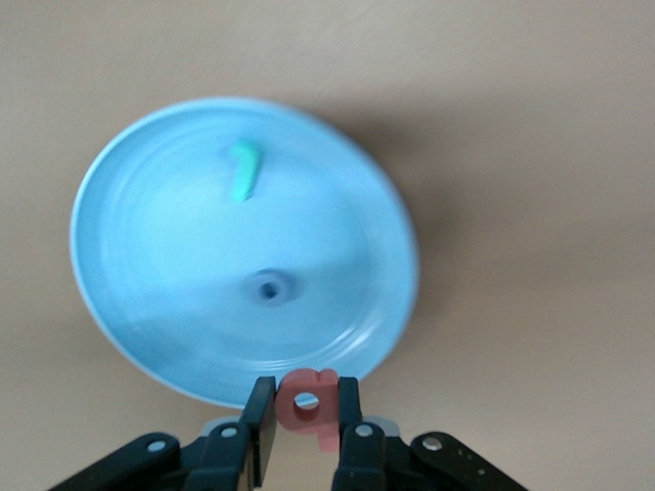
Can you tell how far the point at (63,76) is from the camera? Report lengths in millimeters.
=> 211mm
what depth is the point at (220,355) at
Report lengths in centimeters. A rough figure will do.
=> 27cm
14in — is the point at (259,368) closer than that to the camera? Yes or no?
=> Yes
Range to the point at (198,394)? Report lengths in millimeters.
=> 263mm
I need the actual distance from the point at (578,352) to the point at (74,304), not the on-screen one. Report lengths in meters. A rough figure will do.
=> 0.35m
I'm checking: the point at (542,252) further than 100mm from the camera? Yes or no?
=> Yes
